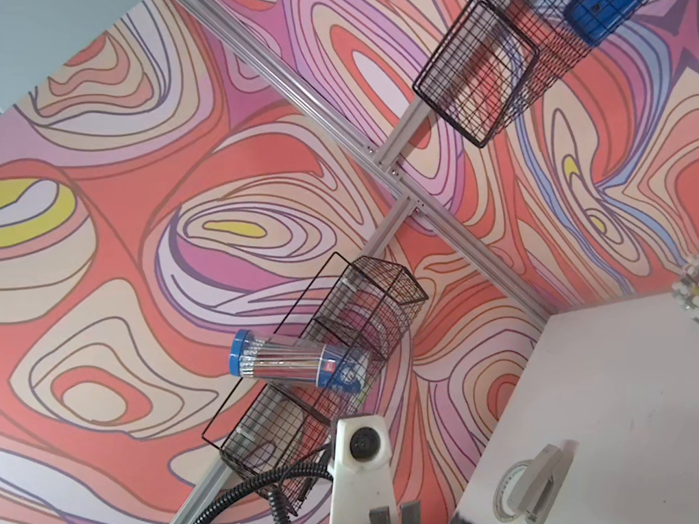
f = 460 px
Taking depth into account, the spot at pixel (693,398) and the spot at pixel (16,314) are 885 mm apart.
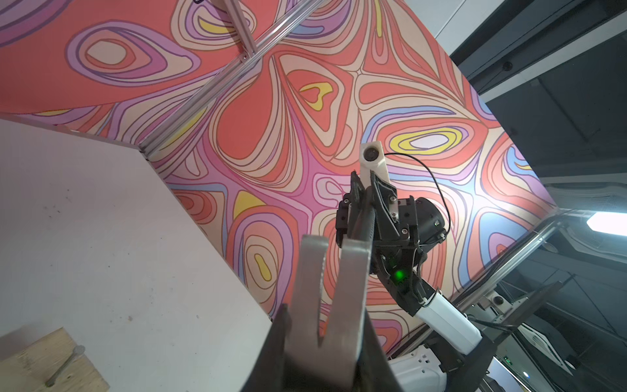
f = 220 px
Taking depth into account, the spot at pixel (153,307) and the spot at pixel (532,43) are 3197 mm apart.
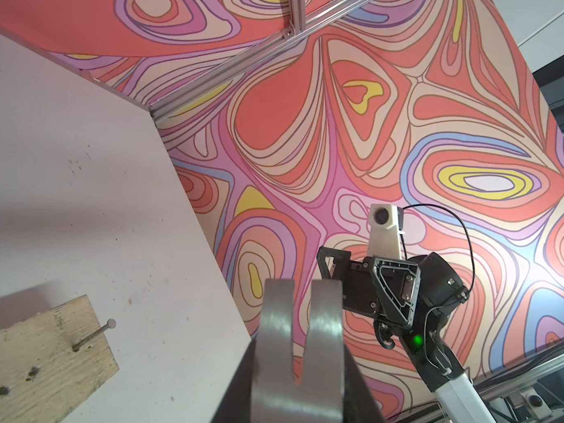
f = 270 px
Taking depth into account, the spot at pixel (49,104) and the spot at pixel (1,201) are 189 mm apart.
